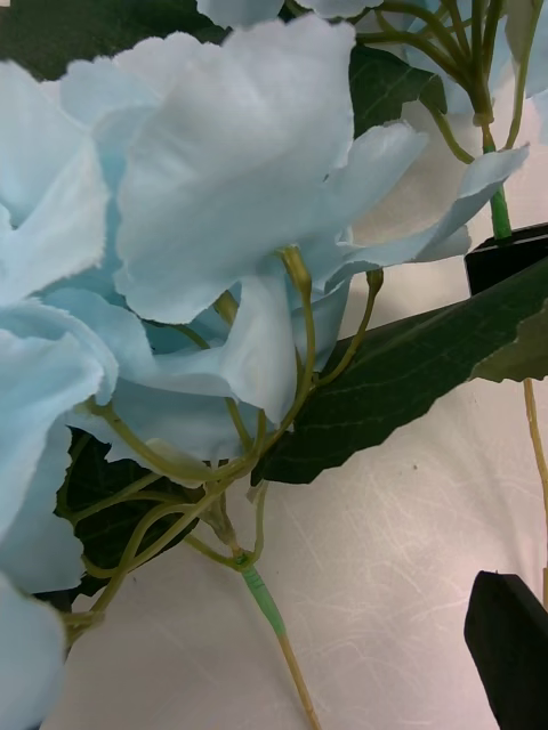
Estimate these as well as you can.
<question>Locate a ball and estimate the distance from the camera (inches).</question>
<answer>This photo doesn't show any ball.</answer>
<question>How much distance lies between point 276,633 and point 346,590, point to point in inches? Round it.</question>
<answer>~1in</answer>
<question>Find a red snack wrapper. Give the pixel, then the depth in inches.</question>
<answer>This image doesn't seem to have a red snack wrapper in it.</answer>
